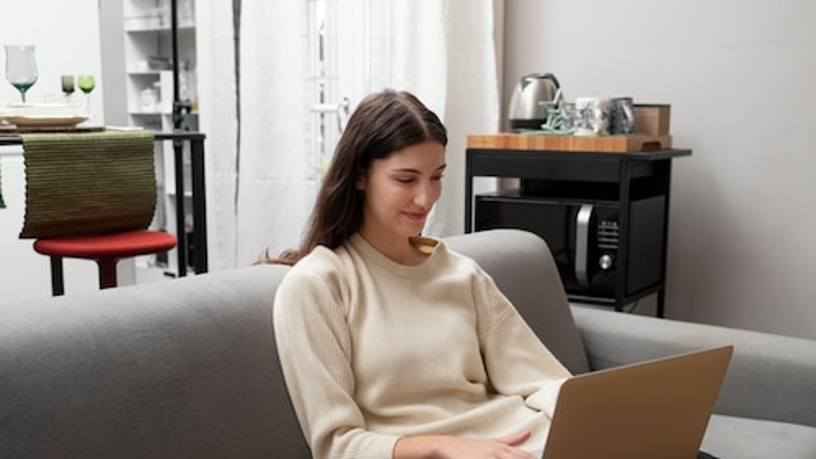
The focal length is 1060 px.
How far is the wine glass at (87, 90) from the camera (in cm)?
330.7
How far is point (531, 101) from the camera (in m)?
3.43
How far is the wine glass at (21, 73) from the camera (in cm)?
303.5
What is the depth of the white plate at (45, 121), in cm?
297.9
